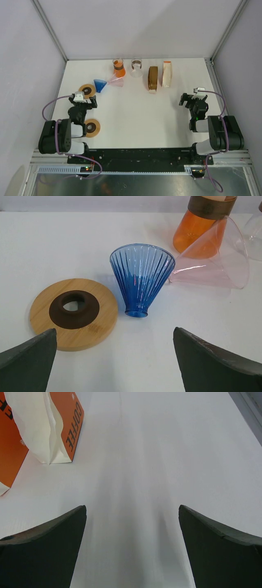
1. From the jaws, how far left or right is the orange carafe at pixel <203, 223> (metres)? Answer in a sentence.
Lining my fingers up with the orange carafe at pixel <203, 223> takes a sideways move of 0.146 m right.
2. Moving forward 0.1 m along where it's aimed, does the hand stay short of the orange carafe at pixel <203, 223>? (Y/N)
Y
